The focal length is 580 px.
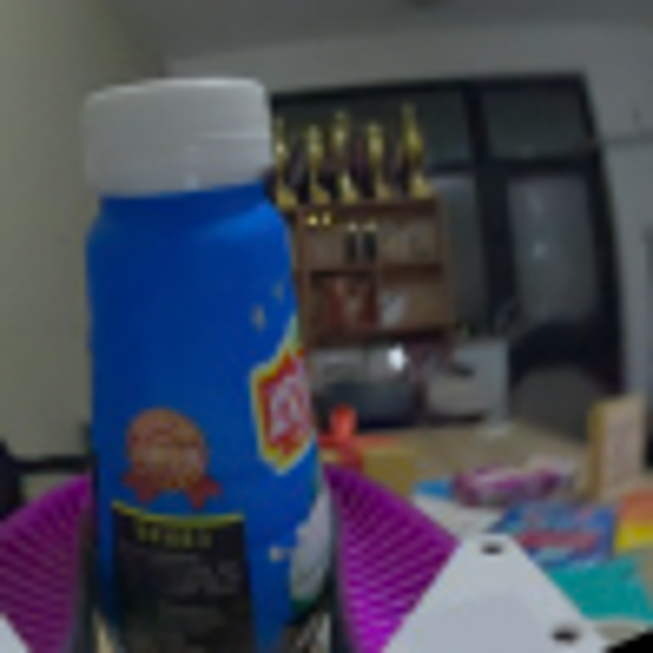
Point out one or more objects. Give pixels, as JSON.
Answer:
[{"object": "blue bottle", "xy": [201, 399]}]

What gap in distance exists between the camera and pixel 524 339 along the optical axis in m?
3.64

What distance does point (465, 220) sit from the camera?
367.3cm

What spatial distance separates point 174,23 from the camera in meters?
3.21

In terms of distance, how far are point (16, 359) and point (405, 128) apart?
2702 mm

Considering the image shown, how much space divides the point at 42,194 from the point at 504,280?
2.80 meters

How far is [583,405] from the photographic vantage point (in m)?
3.57

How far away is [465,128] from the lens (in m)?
3.69

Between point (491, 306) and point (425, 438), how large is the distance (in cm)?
208.8

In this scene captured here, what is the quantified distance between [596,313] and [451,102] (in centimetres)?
175.4

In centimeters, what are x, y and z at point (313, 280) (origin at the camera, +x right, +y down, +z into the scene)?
(-7.5, -27.0, 340.9)

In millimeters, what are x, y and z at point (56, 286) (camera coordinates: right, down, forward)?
(-1209, -158, 2392)

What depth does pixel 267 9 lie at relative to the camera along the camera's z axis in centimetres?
322.7

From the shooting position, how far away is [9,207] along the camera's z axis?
2.01 metres

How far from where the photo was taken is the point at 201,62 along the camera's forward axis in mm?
3670

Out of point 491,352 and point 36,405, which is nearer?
point 36,405
